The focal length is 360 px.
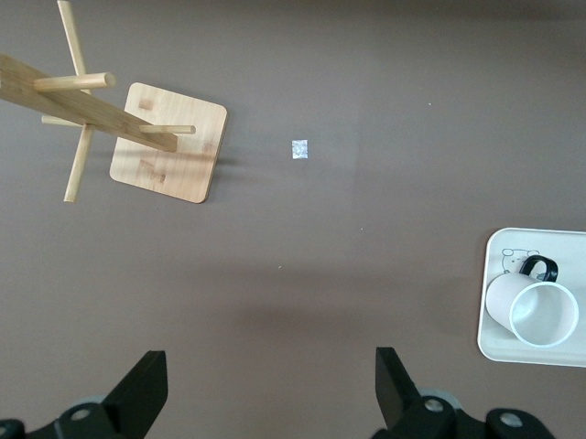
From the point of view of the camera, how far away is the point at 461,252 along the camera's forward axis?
0.573m

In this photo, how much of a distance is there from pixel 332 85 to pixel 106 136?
37.6 centimetres

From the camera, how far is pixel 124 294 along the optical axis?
59.4cm

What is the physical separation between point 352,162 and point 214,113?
9.08 inches

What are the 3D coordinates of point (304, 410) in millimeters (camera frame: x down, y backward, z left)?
(317, -599, -15)

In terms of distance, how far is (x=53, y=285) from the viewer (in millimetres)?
596

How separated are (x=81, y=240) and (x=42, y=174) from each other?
126mm

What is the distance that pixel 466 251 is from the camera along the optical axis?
0.573 meters

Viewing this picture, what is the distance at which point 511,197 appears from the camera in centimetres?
56.4

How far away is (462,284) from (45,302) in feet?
2.300

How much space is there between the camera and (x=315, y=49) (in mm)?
556

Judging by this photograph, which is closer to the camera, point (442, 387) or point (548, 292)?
point (548, 292)

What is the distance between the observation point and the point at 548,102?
552mm

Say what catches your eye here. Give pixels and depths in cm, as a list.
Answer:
- small pale scrap [299, 149]: 56.8 cm
- tray [494, 340]: 57.9 cm
- cup [533, 309]: 57.7 cm

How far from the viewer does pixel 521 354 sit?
0.580 m

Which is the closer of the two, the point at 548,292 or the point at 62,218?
the point at 548,292

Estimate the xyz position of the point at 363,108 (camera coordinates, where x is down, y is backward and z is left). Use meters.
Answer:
(-0.183, -0.561, -0.106)
